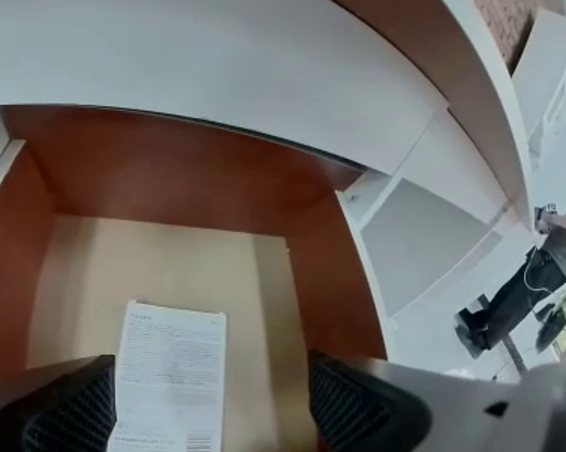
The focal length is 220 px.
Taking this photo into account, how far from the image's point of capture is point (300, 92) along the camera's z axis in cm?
11.9

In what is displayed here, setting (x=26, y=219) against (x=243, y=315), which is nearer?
(x=26, y=219)

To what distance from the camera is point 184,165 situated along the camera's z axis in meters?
0.166

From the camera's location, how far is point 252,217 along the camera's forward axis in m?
0.253

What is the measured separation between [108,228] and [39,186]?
8.2cm

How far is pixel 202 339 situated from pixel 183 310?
3.0cm

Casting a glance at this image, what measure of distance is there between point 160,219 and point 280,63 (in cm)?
18.7

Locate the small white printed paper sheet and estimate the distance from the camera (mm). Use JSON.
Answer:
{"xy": [169, 386], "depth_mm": 133}

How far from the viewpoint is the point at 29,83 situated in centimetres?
5.2

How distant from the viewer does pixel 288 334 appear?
23.3 centimetres

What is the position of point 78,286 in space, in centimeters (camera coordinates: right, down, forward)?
(-17.9, 5.3, 14.3)

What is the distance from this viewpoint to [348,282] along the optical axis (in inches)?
8.24

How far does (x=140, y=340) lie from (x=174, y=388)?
0.048m

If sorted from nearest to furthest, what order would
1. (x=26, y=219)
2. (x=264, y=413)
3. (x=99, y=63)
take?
(x=99, y=63) → (x=26, y=219) → (x=264, y=413)

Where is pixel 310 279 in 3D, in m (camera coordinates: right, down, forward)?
(0.032, 0.058, 0.252)

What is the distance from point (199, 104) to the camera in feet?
0.333

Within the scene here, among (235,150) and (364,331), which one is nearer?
(235,150)

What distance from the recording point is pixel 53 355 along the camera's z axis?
10.3cm
